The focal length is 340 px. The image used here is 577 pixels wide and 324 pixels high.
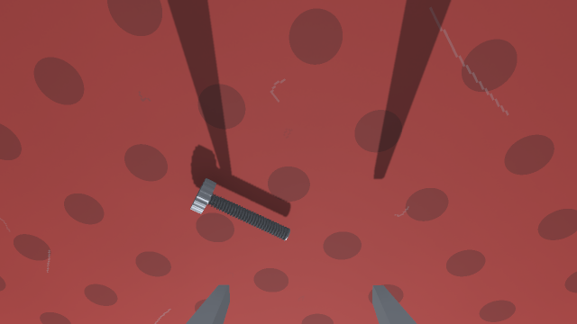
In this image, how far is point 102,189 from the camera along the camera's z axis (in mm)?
152

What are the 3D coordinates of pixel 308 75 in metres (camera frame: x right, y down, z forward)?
(0.007, -0.031, 0.122)

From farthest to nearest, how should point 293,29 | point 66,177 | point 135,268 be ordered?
point 135,268
point 66,177
point 293,29

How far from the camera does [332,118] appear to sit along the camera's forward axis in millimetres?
130

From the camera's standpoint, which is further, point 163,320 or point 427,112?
point 163,320

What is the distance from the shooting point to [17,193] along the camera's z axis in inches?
6.12

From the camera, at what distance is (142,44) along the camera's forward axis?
0.119m

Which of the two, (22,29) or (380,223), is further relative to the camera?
(380,223)

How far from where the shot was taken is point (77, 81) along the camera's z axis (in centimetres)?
12.7

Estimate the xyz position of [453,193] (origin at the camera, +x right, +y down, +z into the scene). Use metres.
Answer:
(0.071, 0.013, 0.145)

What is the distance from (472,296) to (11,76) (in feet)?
0.757

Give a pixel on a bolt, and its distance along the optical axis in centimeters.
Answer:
(235, 211), 14.4 centimeters

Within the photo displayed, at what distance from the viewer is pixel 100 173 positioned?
0.485 ft

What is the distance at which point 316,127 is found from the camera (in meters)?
0.133

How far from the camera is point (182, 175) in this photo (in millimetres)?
146

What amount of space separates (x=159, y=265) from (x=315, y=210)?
0.288 ft

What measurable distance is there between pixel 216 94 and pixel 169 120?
0.075 feet

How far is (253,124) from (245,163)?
0.060 feet
